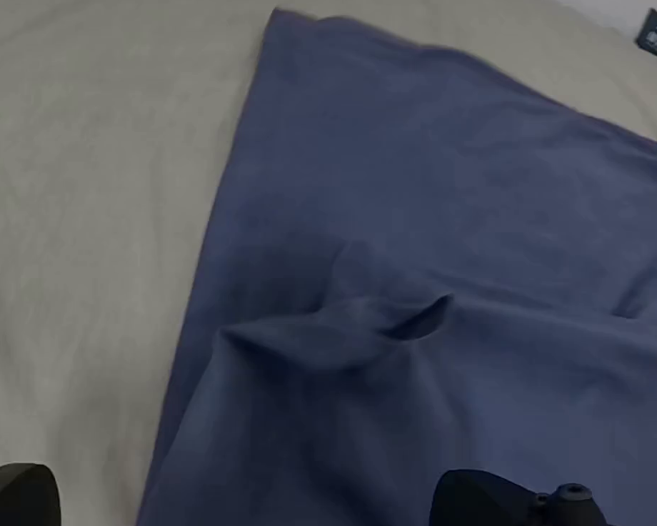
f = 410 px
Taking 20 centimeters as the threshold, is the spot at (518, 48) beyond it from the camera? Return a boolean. True
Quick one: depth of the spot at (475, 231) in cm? ~20.2 centimeters.
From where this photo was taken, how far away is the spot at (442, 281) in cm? ~18.0 centimeters.
